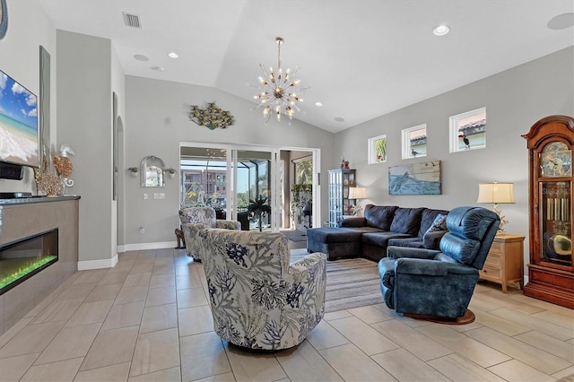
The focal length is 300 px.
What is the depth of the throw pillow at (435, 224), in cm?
398.5
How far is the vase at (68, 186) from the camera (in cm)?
451.6
